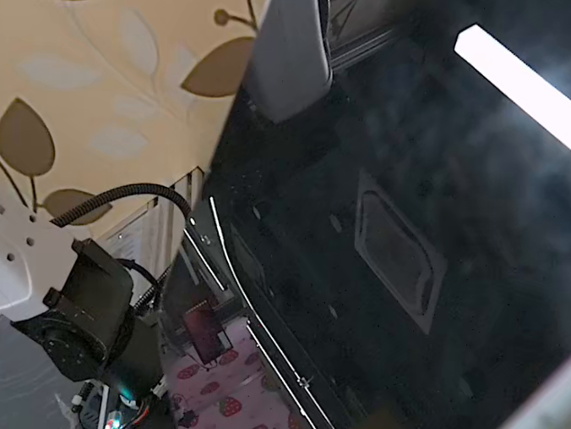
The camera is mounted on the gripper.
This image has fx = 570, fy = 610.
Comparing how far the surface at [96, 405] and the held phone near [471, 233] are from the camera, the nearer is the held phone near [471, 233].
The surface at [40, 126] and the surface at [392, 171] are 743 mm apart.
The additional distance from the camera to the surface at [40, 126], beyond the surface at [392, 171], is 666 mm.
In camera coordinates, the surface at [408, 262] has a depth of 60 mm.
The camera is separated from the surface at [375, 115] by 68 mm.
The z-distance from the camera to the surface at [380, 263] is 64 mm.
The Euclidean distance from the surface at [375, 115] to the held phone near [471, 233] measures 21 mm.
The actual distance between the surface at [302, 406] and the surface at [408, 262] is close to 25 mm.
